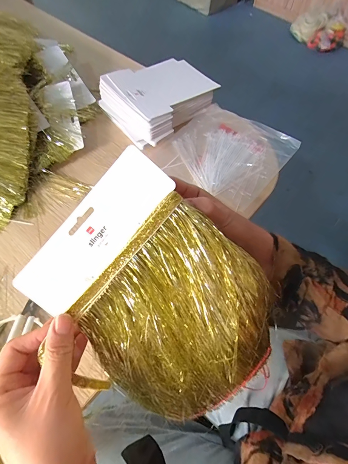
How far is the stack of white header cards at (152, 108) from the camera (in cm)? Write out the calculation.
Edges: (115, 124), (190, 65)
Real size ≈ 19.6 cm
Size in the image = √((190 - 115)² + (124 - 65)²) = 95 px
Focal length ≈ 270 px
Distance from the camera = focal length · real size / size in the image = 270 · 19.6 / 95 = 55.7 cm
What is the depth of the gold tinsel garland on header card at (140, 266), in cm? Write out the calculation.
Edges: (64, 222), (237, 392)
Real size ≈ 21.7 cm
Size in the image = √((237 - 64)² + (392 - 222)²) = 243 px
Distance from the camera = focal length · real size / size in the image = 270 · 21.7 / 243 = 24.1 cm
